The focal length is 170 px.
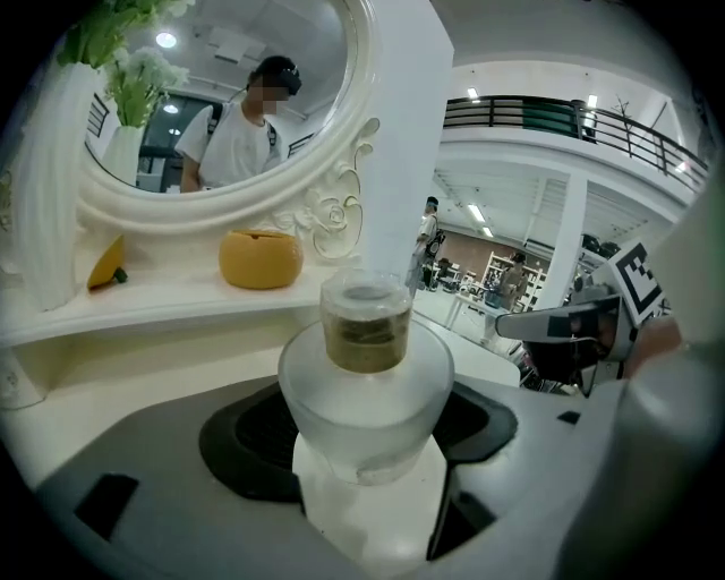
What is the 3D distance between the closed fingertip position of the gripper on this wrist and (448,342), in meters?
0.29

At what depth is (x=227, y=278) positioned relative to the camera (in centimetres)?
15.3

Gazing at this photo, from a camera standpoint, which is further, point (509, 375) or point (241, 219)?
point (509, 375)

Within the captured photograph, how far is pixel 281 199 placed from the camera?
219 millimetres

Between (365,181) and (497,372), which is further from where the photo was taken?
(365,181)

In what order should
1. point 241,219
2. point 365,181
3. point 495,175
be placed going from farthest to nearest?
1. point 495,175
2. point 365,181
3. point 241,219

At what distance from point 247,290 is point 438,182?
173.49 inches

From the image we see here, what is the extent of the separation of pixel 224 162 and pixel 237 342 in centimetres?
25.5

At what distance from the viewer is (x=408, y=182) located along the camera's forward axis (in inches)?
18.64

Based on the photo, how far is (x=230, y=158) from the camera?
172mm

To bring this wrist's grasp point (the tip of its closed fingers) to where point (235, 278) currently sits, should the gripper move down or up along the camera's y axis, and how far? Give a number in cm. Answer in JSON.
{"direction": "up", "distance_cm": 6.5}

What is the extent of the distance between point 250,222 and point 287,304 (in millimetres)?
137

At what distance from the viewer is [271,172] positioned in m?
0.19

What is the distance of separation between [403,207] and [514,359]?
1963mm

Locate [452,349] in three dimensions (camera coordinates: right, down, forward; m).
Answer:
(0.181, 0.122, 0.313)

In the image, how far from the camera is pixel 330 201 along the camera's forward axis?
27.7 cm

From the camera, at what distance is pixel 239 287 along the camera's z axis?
0.16m

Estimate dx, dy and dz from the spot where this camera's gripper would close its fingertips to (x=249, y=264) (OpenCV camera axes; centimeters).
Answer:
(-12.1, -7.9, 4.2)

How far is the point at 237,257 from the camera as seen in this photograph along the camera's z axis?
0.15m

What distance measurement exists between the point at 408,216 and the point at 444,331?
379 millimetres

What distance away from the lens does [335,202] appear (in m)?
0.28

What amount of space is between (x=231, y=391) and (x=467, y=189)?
15.428 feet

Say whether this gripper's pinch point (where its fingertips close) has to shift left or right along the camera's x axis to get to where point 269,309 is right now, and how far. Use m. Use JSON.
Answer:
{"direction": "left", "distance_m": 0.103}

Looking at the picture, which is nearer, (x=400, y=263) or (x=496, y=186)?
(x=400, y=263)

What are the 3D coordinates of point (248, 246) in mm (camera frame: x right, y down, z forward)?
(-113, -43, 148)

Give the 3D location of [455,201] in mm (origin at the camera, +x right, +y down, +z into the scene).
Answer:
(2327, -2221, 3698)

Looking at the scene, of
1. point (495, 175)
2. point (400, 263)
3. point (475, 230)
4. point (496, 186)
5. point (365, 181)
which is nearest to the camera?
point (365, 181)
